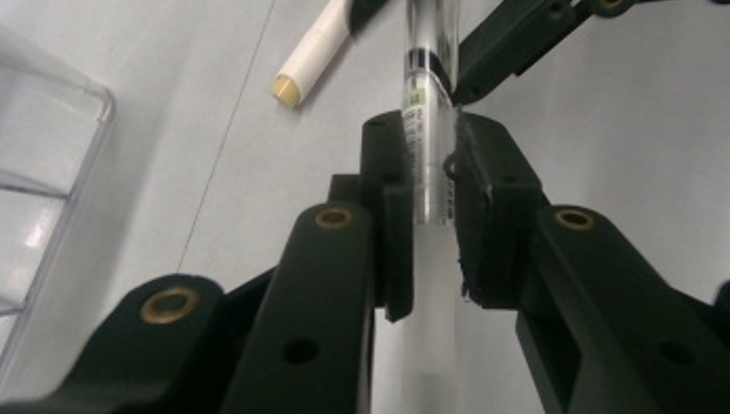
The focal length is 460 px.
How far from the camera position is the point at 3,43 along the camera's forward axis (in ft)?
0.60

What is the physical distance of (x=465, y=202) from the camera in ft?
0.30

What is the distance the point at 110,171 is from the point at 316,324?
148 millimetres

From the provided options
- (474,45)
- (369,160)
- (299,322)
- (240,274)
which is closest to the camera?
(299,322)

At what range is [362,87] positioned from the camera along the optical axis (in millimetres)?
175

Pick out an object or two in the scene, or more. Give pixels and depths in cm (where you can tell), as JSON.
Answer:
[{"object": "white stick", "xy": [320, 43], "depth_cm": 16.6}, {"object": "clear pen", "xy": [430, 207]}]

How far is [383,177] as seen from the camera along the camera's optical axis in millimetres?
86

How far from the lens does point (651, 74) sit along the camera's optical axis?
0.17m

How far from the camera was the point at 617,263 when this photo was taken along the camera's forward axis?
0.219ft

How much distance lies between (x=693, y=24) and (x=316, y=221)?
0.18 m

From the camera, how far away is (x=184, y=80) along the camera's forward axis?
7.00 inches

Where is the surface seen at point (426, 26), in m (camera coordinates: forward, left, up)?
(0.091, -0.012, 0.037)

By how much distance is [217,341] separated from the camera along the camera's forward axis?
65mm

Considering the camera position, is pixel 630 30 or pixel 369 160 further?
pixel 630 30

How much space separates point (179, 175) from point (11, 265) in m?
0.07

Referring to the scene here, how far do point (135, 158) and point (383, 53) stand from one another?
10.1cm

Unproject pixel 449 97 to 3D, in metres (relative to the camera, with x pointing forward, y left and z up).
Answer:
(0.093, -0.018, 0.023)

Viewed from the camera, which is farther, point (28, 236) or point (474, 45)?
point (28, 236)
